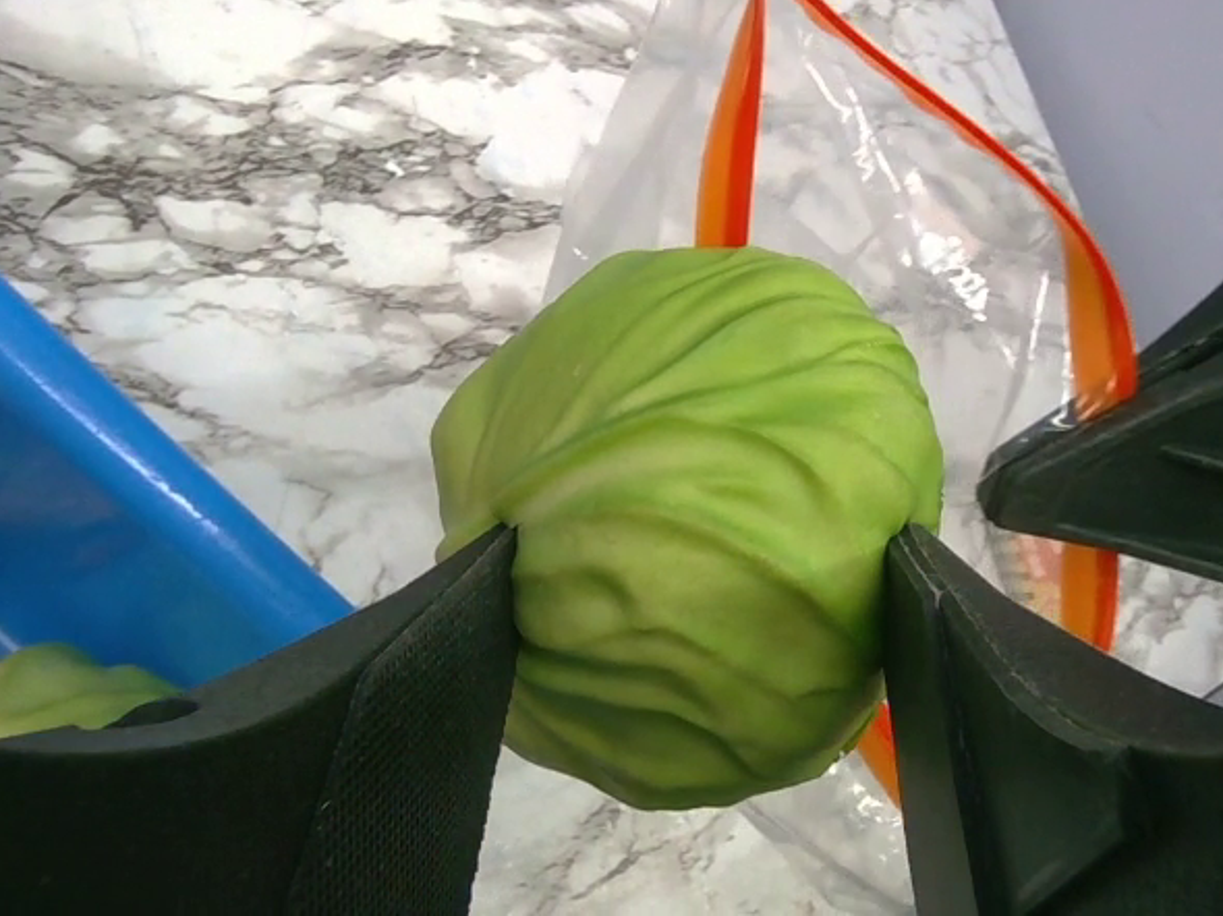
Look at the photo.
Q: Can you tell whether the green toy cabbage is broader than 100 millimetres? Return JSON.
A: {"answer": false}
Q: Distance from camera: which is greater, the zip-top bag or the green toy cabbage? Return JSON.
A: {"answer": "zip-top bag"}
